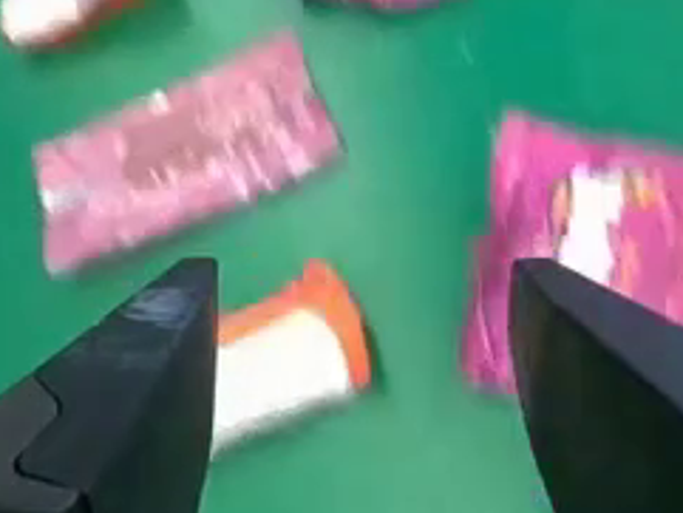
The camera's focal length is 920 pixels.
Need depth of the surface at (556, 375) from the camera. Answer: 9.6 cm
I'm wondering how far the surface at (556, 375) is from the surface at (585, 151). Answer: 19.0 cm
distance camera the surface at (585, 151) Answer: 27.5 cm
